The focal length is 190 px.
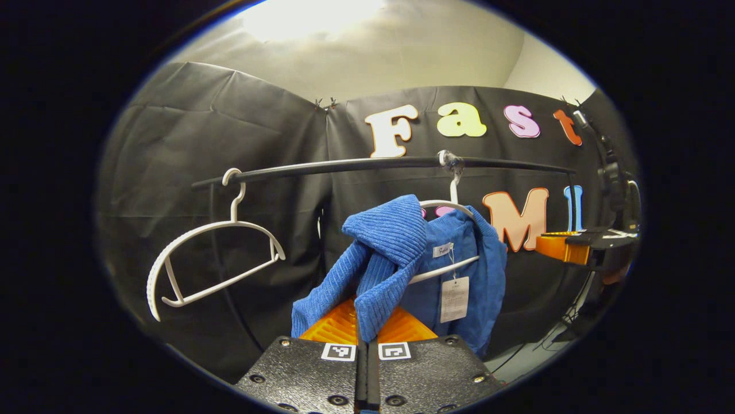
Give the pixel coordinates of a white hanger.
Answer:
[445, 269]

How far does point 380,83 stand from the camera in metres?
0.896

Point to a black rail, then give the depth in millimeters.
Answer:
[373, 165], 244 millimeters

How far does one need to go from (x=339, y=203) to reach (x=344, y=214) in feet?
0.214

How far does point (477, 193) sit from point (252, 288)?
94.4cm

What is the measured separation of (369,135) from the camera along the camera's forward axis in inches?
33.04

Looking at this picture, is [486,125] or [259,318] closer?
[259,318]

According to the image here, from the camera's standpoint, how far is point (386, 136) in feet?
2.628

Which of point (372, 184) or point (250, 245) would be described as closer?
point (250, 245)

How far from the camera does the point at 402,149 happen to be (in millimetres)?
776

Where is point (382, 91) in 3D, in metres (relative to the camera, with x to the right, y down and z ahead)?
(0.099, -0.806, 0.898)

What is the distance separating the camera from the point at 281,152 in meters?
0.687

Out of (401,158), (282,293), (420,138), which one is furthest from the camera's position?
(420,138)

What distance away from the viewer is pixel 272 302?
536mm

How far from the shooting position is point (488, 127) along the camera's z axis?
2.104 ft

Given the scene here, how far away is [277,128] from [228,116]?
0.819ft

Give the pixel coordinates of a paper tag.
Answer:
(454, 299)

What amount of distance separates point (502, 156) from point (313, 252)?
3.299 feet

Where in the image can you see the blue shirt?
(402,259)

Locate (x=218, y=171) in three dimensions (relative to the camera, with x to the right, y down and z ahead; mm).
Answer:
(-475, -136, 438)

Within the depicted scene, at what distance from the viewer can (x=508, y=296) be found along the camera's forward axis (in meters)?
0.555
